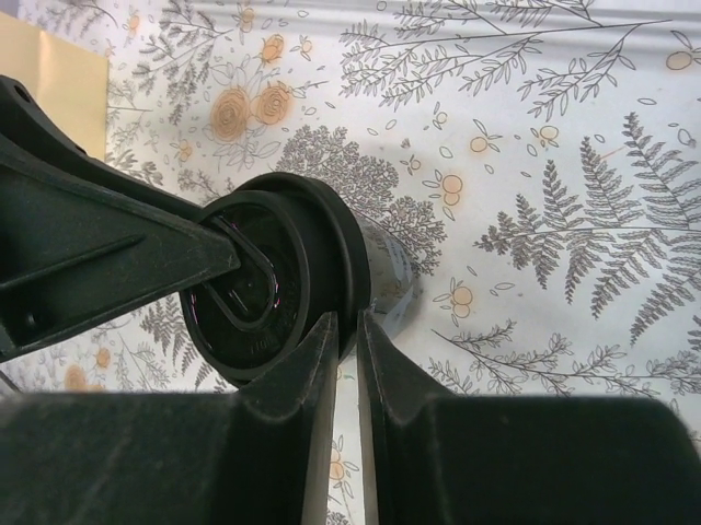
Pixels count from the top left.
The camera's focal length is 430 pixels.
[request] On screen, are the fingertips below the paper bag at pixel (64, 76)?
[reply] yes
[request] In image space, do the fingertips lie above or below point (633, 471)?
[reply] above
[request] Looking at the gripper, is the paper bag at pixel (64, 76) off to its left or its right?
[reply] left
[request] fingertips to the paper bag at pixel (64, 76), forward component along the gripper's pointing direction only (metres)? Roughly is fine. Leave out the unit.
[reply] 0.27
